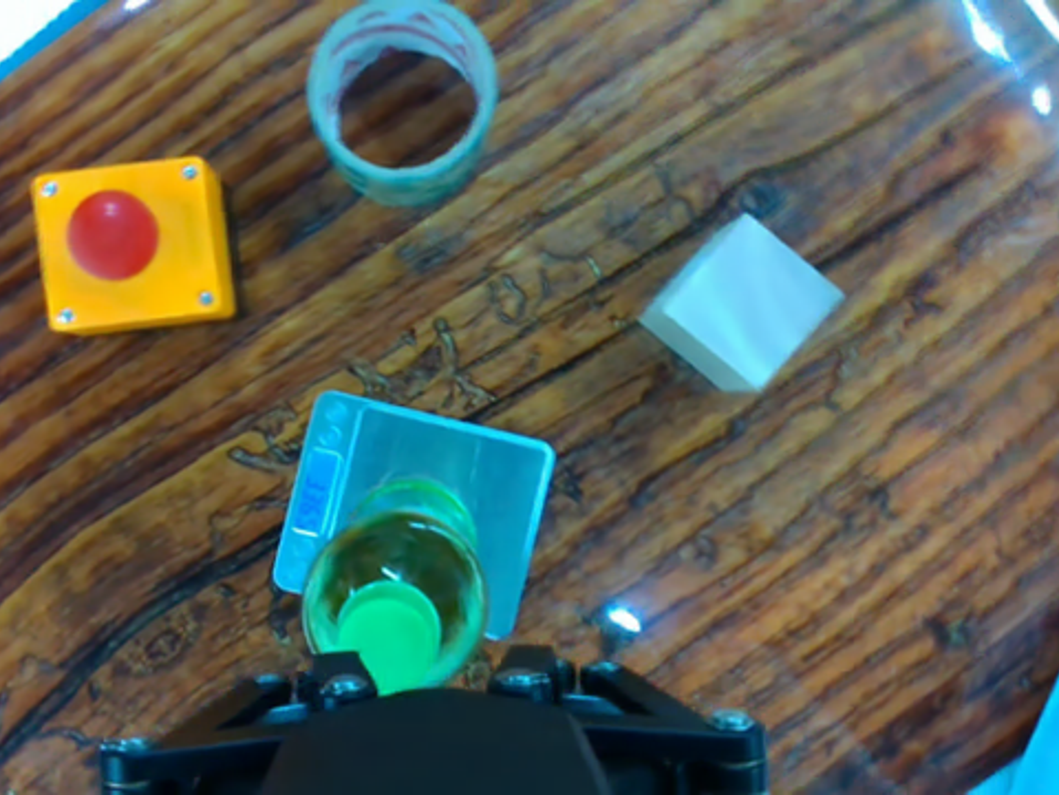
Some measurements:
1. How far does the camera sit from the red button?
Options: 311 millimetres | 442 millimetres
442 millimetres
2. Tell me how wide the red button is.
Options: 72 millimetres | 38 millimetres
38 millimetres
